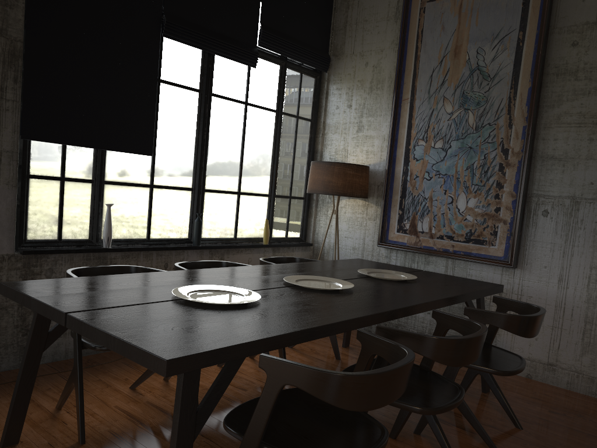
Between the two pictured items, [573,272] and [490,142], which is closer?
[573,272]

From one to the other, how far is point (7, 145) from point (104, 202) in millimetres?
986

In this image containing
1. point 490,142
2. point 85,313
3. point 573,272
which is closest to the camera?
point 85,313

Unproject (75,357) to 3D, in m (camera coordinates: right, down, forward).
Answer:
(-1.43, 0.75, 3.31)

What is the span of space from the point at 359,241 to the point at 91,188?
3317 millimetres

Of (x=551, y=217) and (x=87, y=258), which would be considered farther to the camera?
(x=551, y=217)

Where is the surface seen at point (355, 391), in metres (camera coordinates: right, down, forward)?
(0.23, 0.59, 2.03)

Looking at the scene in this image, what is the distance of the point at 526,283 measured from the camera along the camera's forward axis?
5301mm

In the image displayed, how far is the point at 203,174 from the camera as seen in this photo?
18.3 feet

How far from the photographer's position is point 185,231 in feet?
18.2

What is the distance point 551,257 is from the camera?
515 cm

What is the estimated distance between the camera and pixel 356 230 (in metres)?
6.64

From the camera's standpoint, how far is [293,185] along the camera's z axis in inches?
267

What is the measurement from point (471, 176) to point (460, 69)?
3.91 feet

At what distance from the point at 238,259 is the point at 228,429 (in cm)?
382

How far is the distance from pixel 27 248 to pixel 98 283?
1480 millimetres

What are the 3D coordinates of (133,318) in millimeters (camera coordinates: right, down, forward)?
(-785, 372, 2464)

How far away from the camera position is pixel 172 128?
526cm

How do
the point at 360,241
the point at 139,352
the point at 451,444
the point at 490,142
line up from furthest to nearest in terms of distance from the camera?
the point at 360,241 > the point at 490,142 > the point at 451,444 > the point at 139,352

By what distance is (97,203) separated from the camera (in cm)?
472

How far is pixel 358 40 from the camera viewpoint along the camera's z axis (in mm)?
6591

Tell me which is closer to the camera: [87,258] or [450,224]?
[87,258]

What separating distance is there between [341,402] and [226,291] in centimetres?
142
